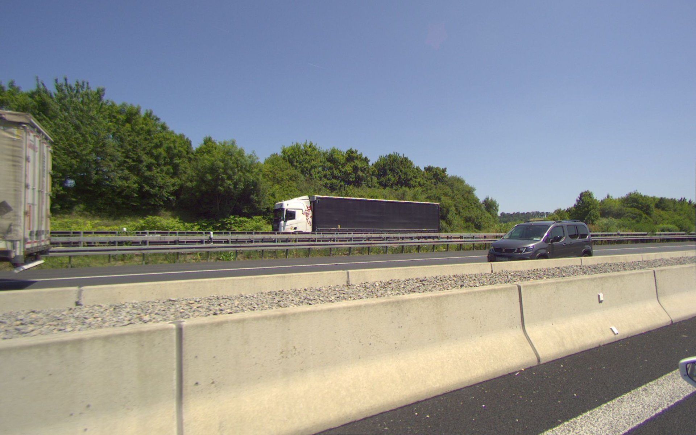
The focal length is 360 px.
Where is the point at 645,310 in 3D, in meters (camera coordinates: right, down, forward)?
(4.50, 1.33, 5.46)

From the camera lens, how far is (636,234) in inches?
1551

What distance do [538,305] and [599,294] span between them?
146 centimetres

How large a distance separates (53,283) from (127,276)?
6.42 ft

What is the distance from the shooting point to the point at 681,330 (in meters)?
5.15

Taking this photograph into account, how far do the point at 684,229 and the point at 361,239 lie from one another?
49.2 m

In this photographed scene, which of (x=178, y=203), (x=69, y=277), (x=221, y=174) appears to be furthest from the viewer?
(x=178, y=203)

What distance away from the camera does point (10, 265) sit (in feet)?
31.1

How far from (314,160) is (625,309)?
46644mm

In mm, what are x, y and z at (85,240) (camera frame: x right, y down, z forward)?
(-6477, 478, 8709)

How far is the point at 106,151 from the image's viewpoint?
8.96 metres

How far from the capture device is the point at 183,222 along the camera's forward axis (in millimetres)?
34892

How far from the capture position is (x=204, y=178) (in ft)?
122

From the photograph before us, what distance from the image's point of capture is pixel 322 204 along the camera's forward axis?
96.4 ft

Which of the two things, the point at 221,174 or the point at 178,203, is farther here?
the point at 178,203

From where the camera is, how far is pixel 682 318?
5.85 m

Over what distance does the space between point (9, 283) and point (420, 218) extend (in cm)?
2965

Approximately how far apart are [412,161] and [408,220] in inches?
1138

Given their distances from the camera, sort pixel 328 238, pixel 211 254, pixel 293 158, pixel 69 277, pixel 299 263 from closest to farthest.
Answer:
pixel 69 277 → pixel 299 263 → pixel 211 254 → pixel 328 238 → pixel 293 158

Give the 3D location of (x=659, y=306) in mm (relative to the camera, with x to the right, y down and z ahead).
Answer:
(4964, 1326, 5726)

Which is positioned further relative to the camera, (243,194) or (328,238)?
(243,194)

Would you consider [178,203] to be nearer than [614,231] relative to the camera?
Yes

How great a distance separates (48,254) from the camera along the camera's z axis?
28.9 feet
